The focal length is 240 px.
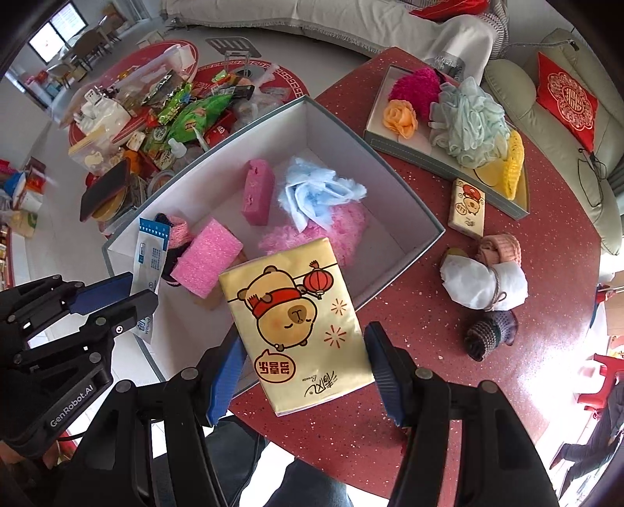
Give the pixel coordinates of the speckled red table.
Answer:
(546, 242)

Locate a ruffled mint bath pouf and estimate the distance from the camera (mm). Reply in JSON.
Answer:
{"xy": [470, 119], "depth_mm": 210}

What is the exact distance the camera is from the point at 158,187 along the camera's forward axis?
16.93 inches

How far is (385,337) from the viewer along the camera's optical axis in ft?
0.323

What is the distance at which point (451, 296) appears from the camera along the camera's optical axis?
0.233m

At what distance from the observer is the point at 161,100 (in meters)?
0.425

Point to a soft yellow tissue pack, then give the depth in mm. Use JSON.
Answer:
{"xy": [298, 323], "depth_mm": 103}

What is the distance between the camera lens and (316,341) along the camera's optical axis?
0.103 m

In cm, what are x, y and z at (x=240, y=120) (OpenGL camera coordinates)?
(-15.0, 33.7, -46.6)

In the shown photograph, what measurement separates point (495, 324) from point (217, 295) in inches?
13.04

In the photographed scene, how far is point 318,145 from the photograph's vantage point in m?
0.283

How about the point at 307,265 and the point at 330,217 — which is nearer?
the point at 307,265

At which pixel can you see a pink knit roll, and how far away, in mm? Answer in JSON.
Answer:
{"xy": [501, 247], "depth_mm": 227}

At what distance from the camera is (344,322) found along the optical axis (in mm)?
104

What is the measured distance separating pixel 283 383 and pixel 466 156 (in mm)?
358

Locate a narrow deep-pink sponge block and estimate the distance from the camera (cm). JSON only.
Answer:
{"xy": [258, 192], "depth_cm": 25.4}

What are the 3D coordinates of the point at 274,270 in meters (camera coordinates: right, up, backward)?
(-0.014, -0.002, -0.104)

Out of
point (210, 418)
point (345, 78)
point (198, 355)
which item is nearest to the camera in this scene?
point (210, 418)

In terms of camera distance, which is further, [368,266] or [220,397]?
[368,266]

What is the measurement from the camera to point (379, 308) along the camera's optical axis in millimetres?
275

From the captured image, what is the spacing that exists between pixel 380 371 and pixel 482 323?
0.745 feet

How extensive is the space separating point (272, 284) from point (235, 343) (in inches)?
1.24

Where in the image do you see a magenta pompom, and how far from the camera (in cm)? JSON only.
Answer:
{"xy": [415, 88], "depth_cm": 25.9}
